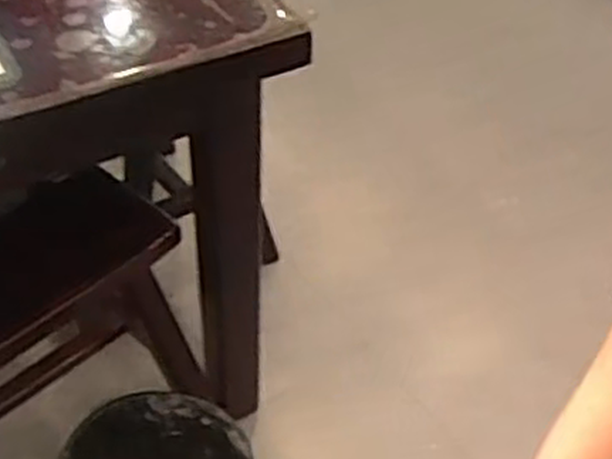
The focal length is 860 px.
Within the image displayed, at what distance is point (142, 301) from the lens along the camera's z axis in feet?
3.81

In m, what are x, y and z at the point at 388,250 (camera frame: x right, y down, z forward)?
(0.164, 0.043, 1.701)

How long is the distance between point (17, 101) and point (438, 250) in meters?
1.07

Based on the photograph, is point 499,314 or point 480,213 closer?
point 499,314

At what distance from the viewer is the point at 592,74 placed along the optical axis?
190.9cm

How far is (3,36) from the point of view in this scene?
0.84m

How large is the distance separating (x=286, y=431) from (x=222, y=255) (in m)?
0.32

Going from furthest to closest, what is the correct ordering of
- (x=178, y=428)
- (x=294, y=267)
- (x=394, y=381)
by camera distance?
(x=294, y=267), (x=394, y=381), (x=178, y=428)

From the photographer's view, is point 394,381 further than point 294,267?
No

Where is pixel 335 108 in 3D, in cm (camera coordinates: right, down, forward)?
(6.1, -24.7, 176.9)

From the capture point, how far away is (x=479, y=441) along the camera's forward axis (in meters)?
1.35

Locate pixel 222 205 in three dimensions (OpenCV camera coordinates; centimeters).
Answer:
(-14.3, -4.1, 146.0)

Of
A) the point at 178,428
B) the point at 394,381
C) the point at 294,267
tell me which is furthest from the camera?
the point at 294,267

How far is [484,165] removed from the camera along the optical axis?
5.676 ft

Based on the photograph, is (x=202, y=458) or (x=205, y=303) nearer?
(x=202, y=458)

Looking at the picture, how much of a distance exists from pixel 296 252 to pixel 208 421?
0.60m

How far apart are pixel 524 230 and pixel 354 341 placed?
42.2cm

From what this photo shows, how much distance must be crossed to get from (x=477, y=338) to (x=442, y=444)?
20.9 cm

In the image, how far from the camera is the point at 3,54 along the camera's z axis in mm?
825

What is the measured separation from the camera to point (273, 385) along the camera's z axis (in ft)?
4.57

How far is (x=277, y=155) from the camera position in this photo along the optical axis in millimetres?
1706

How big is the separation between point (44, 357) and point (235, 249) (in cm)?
42.4

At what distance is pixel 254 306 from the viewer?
146.3 cm
